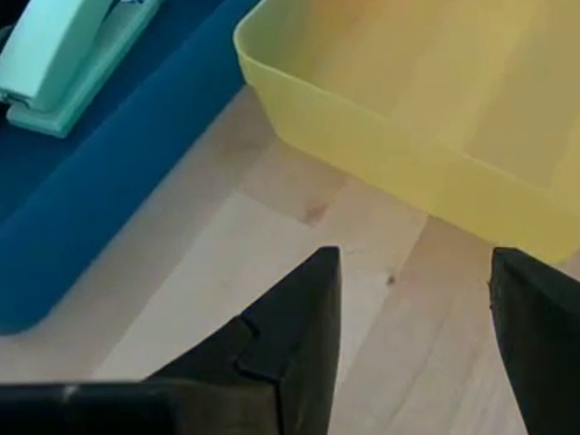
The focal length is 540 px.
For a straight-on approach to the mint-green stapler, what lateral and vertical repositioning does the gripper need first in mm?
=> Shift 157 mm left and 33 mm up.
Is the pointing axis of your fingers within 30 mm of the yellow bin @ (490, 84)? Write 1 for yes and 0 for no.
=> 0
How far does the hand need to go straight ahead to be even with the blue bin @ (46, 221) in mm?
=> The blue bin @ (46, 221): 86 mm.
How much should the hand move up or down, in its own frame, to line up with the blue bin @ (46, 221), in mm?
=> It's 32 mm down in the gripper's frame.
